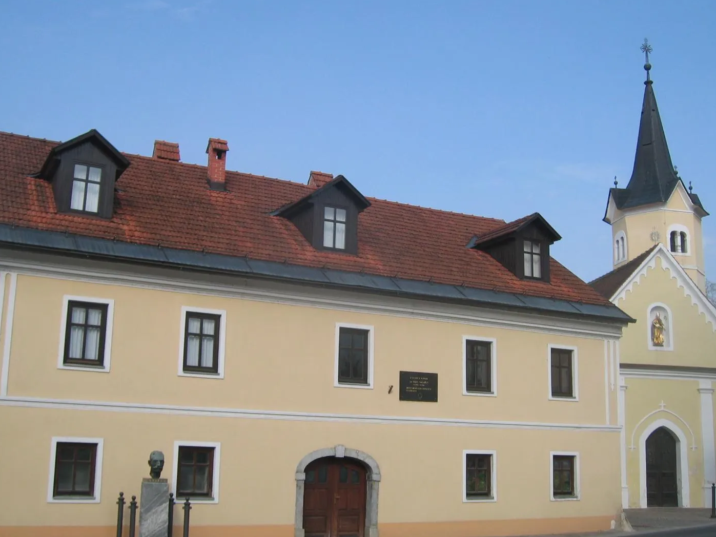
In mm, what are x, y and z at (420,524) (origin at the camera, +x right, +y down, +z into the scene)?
(1574, 6499, 21378)

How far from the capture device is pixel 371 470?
68.6 ft

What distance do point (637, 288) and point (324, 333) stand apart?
19.2 m

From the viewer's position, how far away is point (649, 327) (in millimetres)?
34988

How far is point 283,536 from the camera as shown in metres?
19.6

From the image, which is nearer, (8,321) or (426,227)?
(8,321)

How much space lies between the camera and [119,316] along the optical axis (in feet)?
60.8

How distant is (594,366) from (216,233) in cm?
1188

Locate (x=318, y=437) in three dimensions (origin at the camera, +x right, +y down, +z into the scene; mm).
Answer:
(-956, 4091, 20415)

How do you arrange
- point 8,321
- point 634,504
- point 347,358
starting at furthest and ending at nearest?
1. point 634,504
2. point 347,358
3. point 8,321

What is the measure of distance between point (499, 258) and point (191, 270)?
10420 millimetres

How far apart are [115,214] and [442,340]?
29.4 feet

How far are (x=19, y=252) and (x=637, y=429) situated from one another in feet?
81.9

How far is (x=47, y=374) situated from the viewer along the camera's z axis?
17.6m

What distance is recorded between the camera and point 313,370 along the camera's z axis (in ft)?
67.6

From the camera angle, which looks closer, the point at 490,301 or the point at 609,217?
the point at 490,301

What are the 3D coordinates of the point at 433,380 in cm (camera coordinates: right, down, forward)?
(199, 294, 2214)

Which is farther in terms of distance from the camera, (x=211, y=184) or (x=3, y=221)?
(x=211, y=184)

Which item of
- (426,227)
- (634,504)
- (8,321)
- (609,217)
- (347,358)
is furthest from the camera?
(609,217)

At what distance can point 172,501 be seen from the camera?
56.8ft

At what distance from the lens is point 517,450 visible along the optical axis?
910 inches

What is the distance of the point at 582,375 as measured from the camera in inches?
971

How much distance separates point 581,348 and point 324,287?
856 cm
